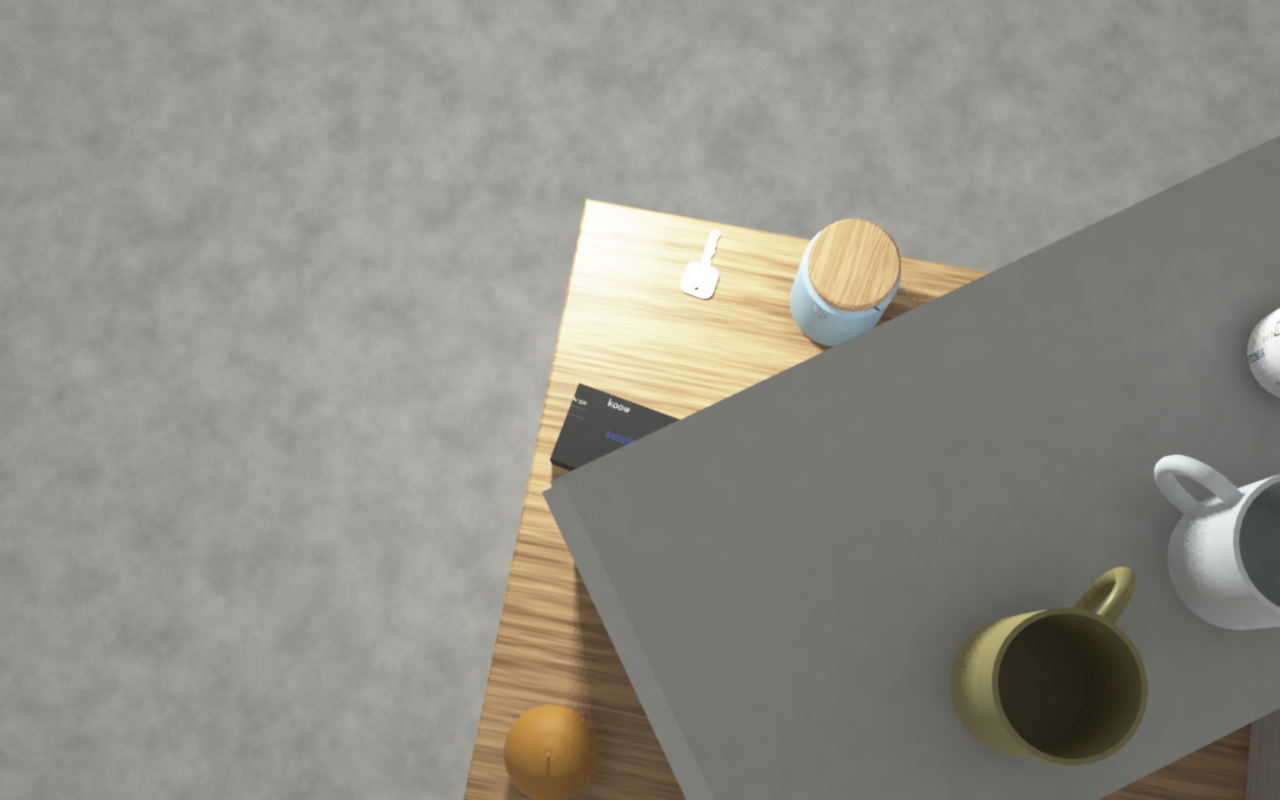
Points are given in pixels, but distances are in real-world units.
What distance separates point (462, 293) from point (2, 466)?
0.67 metres

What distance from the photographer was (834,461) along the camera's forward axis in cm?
88.7

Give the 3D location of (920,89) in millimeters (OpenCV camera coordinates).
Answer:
(398, -441, 2245)

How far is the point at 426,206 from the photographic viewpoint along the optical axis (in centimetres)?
221.6

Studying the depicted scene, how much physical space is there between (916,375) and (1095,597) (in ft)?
0.51

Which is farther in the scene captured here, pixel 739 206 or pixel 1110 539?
pixel 739 206

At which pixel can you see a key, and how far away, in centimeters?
(702,273), 133.1 centimeters

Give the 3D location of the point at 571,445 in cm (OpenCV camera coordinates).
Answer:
(-5.5, 3.7, 128.0)

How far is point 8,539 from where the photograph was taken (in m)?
2.13

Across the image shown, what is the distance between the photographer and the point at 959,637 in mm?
869

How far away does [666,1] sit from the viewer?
89.38 inches

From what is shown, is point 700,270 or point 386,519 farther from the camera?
point 386,519

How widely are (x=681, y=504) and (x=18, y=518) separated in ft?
5.01

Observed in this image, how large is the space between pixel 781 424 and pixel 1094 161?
1489mm

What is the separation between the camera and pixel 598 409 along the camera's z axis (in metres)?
1.28

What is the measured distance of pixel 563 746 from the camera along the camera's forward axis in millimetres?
1199

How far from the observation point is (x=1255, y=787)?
123.6 cm

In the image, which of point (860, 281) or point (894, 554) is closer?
point (894, 554)
